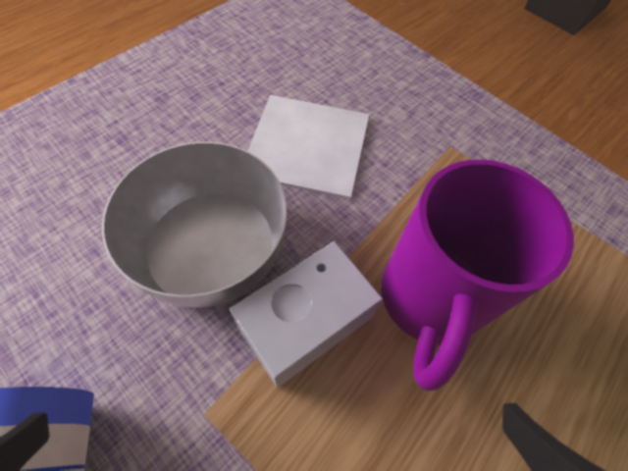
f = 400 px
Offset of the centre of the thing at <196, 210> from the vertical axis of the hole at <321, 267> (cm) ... 7.8
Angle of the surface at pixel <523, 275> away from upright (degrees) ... 0
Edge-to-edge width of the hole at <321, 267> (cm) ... 0.6
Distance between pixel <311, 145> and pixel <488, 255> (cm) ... 14.9
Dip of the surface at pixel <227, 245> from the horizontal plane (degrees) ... 0
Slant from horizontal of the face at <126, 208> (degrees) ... 82
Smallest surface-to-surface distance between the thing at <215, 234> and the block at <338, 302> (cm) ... 0.6
